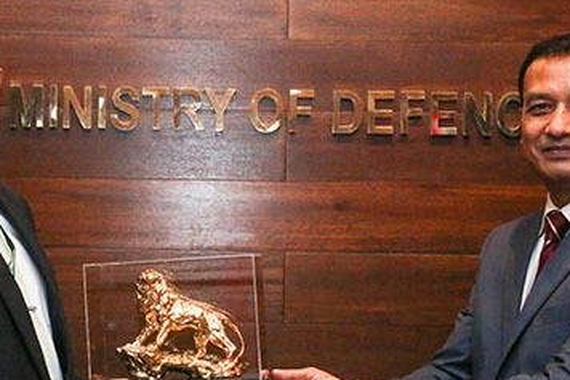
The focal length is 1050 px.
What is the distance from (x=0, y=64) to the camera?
2.77m

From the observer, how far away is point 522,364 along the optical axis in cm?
211

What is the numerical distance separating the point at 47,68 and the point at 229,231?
0.66 meters

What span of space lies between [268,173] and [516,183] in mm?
664

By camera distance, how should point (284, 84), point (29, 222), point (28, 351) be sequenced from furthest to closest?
point (284, 84) → point (29, 222) → point (28, 351)

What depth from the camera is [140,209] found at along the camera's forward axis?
2.79 m

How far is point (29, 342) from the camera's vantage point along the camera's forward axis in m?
1.98

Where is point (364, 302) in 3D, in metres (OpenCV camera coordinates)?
(0.21, 0.30, 2.82)

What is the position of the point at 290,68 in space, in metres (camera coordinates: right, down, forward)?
(0.01, -0.32, 2.81)

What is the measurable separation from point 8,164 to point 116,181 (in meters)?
0.29

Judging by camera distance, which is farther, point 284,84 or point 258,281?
point 284,84

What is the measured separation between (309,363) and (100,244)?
647 mm

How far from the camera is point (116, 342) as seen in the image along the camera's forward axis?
2.14 m

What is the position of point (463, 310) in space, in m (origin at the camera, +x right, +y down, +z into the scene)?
(0.45, 0.30, 2.64)

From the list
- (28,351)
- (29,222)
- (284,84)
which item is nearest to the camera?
(28,351)

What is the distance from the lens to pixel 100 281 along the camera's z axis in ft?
7.00

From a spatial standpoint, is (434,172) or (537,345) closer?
(537,345)

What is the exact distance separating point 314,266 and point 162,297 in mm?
767

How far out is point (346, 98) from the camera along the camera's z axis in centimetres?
282

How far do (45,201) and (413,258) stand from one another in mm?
1002

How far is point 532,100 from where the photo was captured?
225 centimetres

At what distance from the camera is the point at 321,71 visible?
2.82m

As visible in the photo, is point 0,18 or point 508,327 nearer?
point 508,327
